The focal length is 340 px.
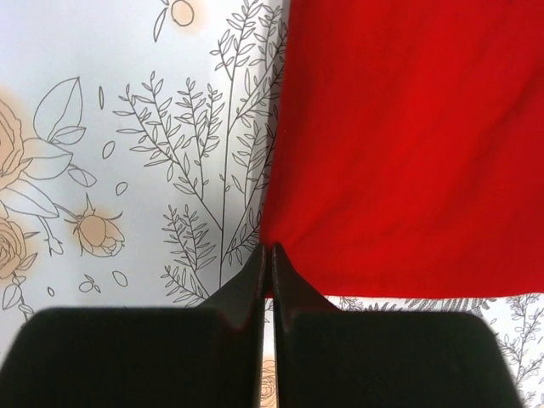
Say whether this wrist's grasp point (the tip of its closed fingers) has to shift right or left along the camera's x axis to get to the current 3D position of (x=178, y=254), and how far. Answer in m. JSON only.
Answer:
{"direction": "left", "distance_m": 0.039}

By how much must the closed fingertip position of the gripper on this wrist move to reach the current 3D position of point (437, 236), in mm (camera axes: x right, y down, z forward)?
(83, -5, 16)

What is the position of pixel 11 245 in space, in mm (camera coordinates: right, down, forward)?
(-101, 15, 128)

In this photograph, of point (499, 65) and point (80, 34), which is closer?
point (80, 34)

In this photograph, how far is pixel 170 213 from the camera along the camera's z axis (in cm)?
13.9

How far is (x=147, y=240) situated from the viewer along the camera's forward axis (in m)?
0.140

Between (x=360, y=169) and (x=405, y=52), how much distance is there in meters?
0.050

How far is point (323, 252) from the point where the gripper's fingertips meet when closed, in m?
0.026

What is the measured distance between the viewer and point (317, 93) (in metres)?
0.134

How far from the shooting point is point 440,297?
0.181m

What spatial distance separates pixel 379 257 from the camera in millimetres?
164

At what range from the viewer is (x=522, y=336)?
21.3 cm

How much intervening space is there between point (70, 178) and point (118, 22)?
5.9 cm

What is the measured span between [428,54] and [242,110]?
0.080 meters

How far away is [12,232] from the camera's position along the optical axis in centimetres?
12.7

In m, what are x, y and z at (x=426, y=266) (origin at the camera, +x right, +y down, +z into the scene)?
(0.079, 0.030, 0.171)

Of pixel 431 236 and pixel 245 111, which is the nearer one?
pixel 245 111

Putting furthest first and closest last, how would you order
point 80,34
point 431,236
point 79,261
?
point 431,236 > point 79,261 > point 80,34

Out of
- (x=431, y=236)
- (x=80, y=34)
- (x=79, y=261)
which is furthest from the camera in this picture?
(x=431, y=236)

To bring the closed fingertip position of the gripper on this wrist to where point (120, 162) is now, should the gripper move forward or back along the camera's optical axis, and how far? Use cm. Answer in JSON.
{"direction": "back", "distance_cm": 2.0}

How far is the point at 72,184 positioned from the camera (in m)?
0.127

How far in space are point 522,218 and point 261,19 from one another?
160 millimetres

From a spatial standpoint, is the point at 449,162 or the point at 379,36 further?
the point at 449,162

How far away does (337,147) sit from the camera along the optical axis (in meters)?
0.141

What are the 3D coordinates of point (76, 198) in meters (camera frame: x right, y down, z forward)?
(-0.076, -0.004, 0.129)

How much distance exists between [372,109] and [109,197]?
0.113m

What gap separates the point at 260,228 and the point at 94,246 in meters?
0.069
